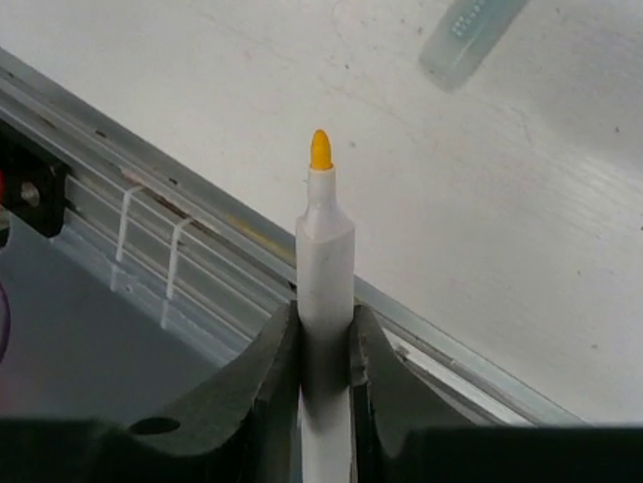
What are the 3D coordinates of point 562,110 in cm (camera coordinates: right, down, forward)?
(10.2, -5.5, 24.2)

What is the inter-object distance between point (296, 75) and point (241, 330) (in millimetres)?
183

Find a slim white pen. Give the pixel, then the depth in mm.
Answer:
[324, 245], 122 mm

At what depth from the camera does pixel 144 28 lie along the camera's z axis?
35.0 centimetres

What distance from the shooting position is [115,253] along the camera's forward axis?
44.7cm

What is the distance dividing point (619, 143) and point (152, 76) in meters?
0.27

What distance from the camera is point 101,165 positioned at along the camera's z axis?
421mm

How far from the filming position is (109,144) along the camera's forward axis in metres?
0.41

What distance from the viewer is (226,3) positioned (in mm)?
313

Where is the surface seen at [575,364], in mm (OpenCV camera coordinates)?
(125, 61, 278)

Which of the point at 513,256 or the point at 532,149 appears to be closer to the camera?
the point at 532,149

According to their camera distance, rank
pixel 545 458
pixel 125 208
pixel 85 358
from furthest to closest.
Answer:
pixel 85 358 → pixel 125 208 → pixel 545 458

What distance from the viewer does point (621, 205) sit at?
242 mm

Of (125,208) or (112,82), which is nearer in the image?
(112,82)

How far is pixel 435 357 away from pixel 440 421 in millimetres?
257

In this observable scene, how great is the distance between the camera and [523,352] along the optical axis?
291 mm

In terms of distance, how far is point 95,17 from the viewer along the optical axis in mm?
367

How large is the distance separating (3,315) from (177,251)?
27.3cm
